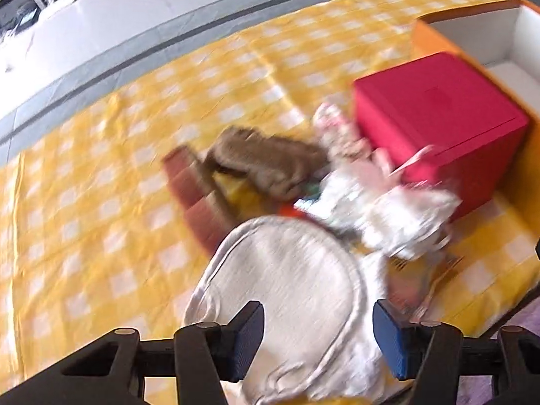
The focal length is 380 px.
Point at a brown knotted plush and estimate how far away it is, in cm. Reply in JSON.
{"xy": [278, 164], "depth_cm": 31.3}
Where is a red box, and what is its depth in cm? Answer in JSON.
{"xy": [434, 101], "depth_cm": 28.7}
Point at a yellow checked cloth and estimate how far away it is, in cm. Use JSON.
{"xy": [75, 243], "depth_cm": 38.3}
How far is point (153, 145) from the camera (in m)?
0.45
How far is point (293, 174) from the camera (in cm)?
31.4
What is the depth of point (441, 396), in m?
0.06
